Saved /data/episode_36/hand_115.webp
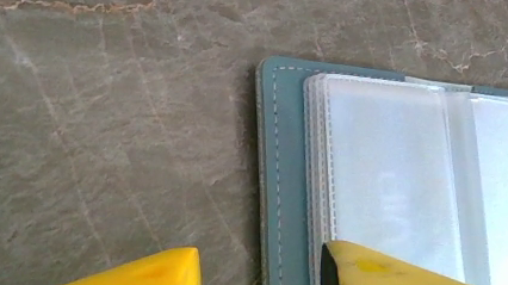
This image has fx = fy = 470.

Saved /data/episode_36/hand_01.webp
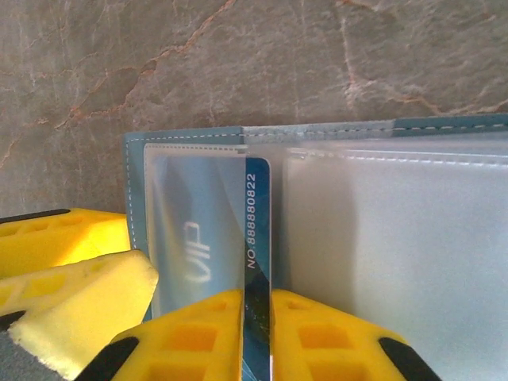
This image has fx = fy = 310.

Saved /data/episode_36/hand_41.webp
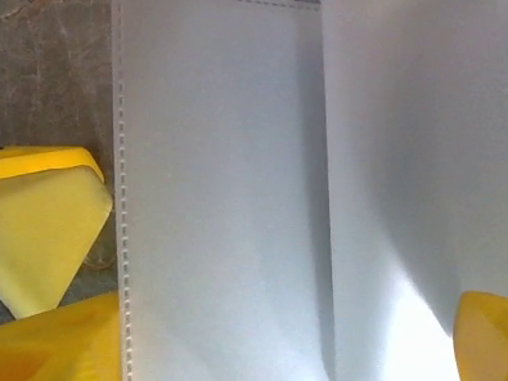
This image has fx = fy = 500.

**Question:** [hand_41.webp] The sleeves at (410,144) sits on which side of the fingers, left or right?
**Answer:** Right.

